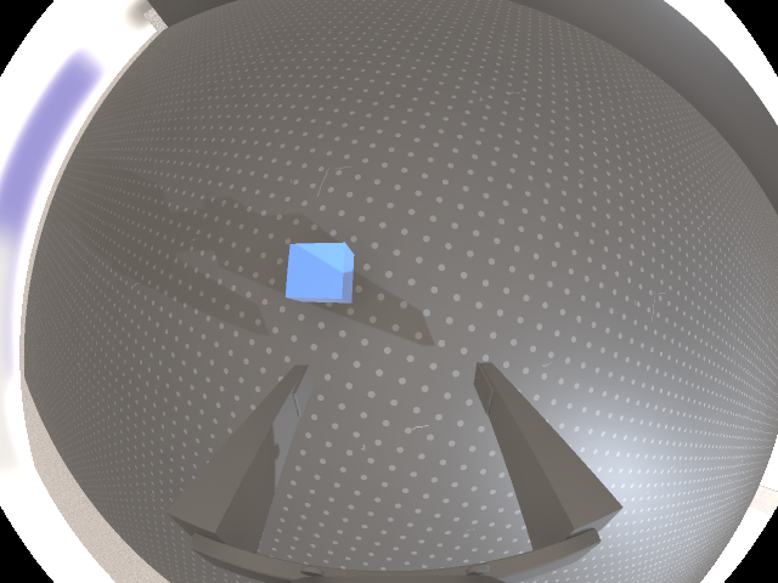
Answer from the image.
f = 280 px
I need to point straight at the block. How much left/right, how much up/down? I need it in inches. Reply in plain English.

To aim the arm at the block, jog it 1.6 inches to the left and 2.0 inches up.

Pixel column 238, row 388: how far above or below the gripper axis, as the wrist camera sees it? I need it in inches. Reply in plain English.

In the eye-in-hand camera, the up/down gap between the gripper's aim and pixel column 238, row 388 is 1.4 inches down.

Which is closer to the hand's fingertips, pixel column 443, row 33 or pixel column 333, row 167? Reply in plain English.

The fingertips lie closer to one of pixel column 443, row 33 and pixel column 333, row 167: pixel column 333, row 167.

